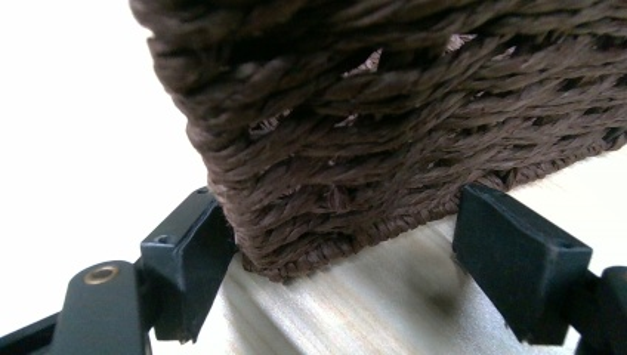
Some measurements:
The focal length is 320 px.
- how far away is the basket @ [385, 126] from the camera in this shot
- 46 mm
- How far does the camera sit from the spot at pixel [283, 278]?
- 94 mm
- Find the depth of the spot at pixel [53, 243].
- 106 mm
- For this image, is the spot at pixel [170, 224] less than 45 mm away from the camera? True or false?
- false
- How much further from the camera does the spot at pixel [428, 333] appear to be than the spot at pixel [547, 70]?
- 41 mm
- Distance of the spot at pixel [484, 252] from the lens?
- 77 mm
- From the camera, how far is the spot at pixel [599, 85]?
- 66 mm
